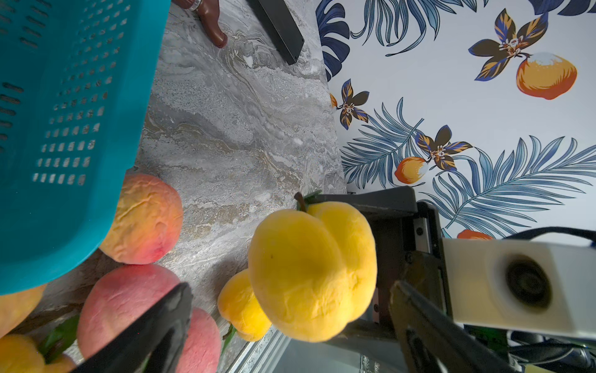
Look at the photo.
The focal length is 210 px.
<question>Suppose the arm on whichever side of the frame is closer handles the pink peach seen at x=199, y=358. Is that the right-side arm? Return JSON.</question>
<answer>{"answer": "no"}</answer>
<question>With sorted(objs, key=lambda o: -o.x), would the basket seen at x=79, y=49 appear before or after a detection at the image's centre column? Return JSON.</question>
<answer>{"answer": "after"}</answer>
<question>With the gripper at the image centre, which of its sides is more likely to bump the basket seen at x=79, y=49, right or left? Return JSON.</question>
<answer>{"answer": "left"}</answer>
<question>When listing objects in order starting from the image's right edge, does the yellow round toy peach seen at x=239, y=307 come after or before the gripper? Return JSON.</question>
<answer>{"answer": "after"}</answer>
<question>Suppose a hand presses on the camera-view left side of the pink peach seen at x=199, y=358 and shoves it sideways; will the pink peach seen at x=199, y=358 go away from the gripper or toward the gripper? Return JSON.</question>
<answer>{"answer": "toward the gripper"}</answer>
